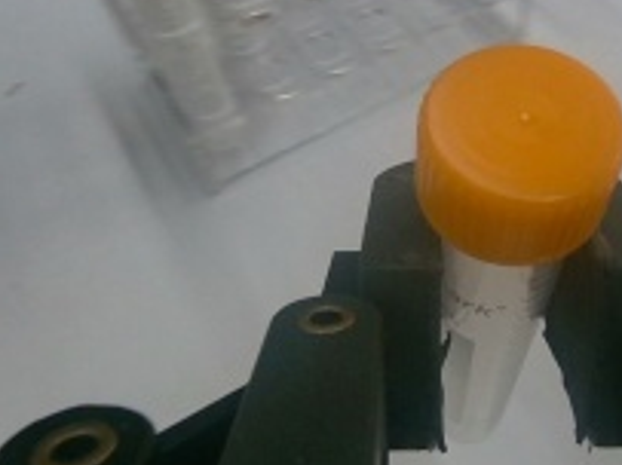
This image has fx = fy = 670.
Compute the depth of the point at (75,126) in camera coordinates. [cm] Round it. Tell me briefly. The range from the camera to the point at (75,126) is 30 centimetres.
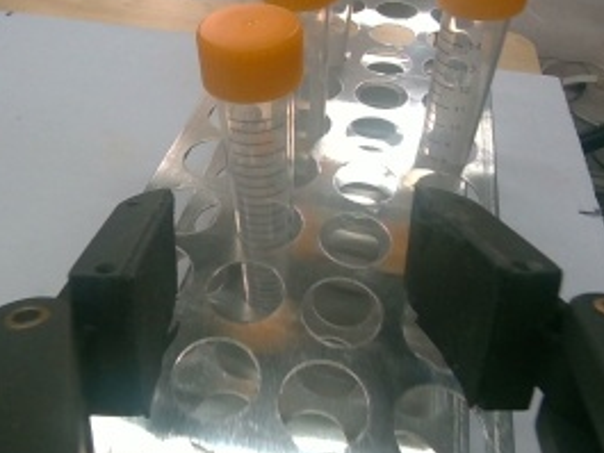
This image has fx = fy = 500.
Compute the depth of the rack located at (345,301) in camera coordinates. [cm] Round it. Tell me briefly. The range from the camera to the rack located at (345,301) is 12 centimetres.
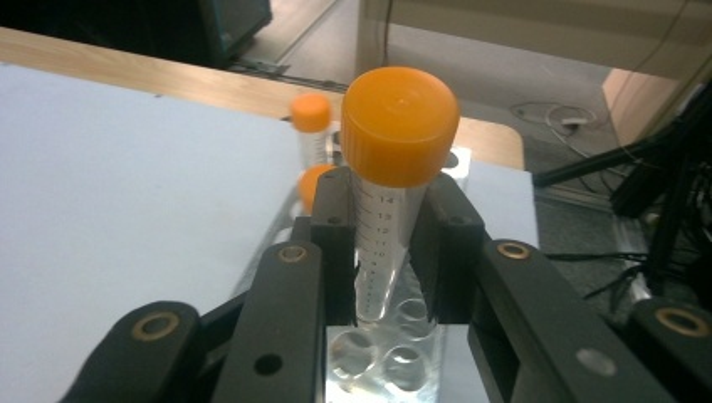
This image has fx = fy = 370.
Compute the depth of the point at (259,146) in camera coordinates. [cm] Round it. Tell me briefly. The range from the camera to the point at (259,146) is 35 centimetres.
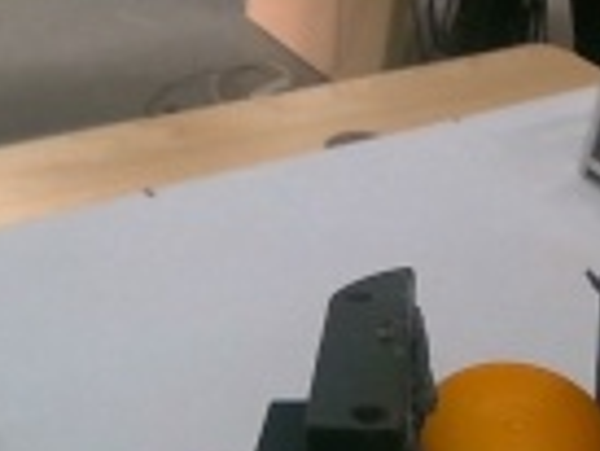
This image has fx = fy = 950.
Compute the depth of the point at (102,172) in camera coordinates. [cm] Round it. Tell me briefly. The range from the camera to the point at (102,172) is 52 centimetres.
